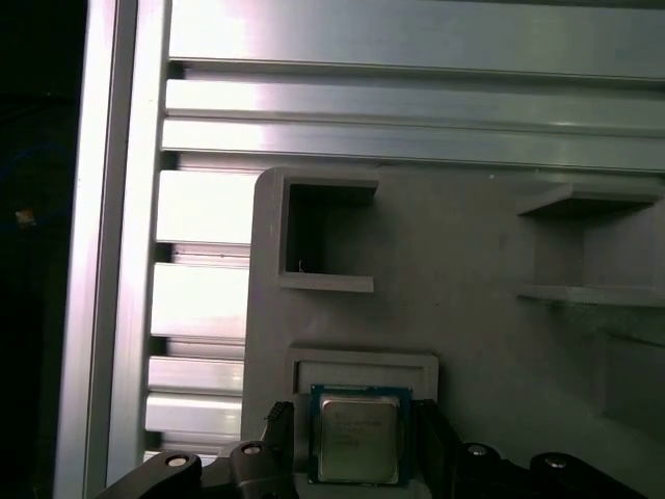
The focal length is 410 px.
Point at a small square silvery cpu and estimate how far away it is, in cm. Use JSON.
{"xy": [358, 421], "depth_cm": 15.1}
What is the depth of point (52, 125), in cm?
104.7
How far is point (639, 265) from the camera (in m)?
0.13
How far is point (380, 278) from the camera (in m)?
0.17
